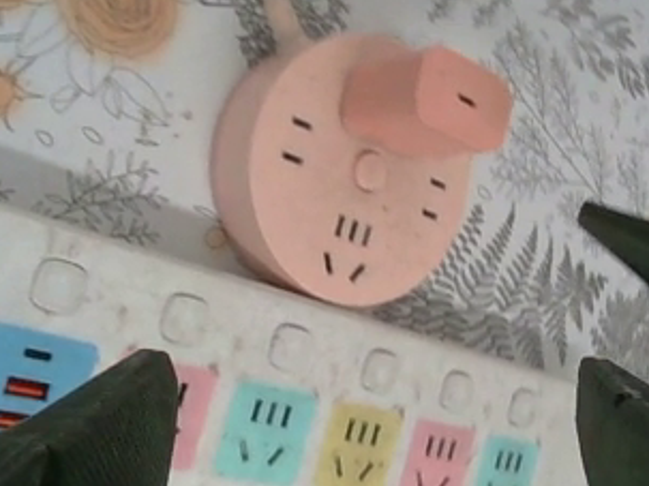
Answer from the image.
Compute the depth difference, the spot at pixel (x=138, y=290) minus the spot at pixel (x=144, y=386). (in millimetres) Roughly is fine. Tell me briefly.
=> About 133 mm further away.
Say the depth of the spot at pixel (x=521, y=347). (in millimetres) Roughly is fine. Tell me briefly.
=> 405 mm, roughly.
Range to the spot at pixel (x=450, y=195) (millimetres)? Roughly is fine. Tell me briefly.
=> 335 mm from the camera.
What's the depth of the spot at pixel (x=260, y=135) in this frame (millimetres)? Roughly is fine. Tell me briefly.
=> Its depth is about 286 mm.
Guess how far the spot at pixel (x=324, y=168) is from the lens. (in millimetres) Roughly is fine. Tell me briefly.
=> Roughly 301 mm.
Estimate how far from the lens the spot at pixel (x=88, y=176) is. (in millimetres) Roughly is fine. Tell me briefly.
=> I'd say 284 mm.
